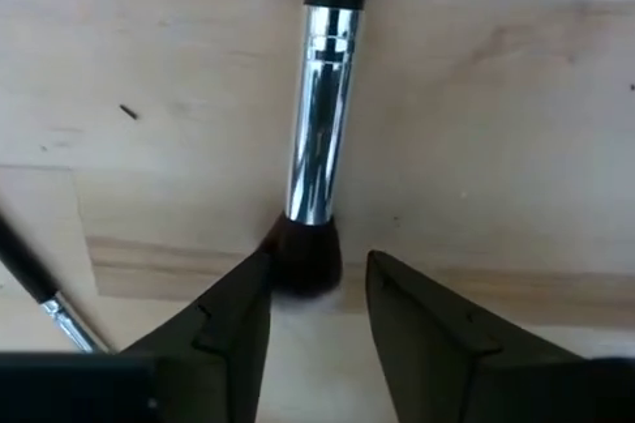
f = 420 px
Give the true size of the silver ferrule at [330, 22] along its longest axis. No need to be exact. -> The overall length of the silver ferrule at [330, 22] works out to 2 inches.
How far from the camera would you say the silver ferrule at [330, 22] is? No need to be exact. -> The silver ferrule at [330, 22] lies at roughly 3 inches from the camera.
